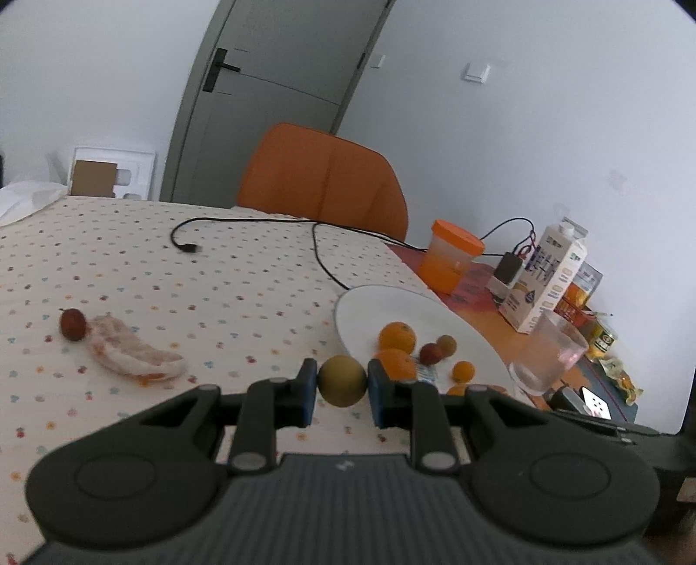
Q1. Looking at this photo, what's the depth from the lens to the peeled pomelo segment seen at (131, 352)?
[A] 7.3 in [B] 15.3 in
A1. [A] 7.3 in

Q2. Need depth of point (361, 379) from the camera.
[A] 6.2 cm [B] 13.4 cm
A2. [B] 13.4 cm

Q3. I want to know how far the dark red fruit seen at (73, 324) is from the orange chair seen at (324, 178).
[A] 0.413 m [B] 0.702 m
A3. [B] 0.702 m

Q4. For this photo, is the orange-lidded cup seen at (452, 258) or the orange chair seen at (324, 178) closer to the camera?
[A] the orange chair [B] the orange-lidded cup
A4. [B] the orange-lidded cup

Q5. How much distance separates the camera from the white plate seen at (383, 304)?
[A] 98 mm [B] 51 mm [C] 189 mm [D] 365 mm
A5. [D] 365 mm

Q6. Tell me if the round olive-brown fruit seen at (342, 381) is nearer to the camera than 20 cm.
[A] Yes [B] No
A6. [A] Yes

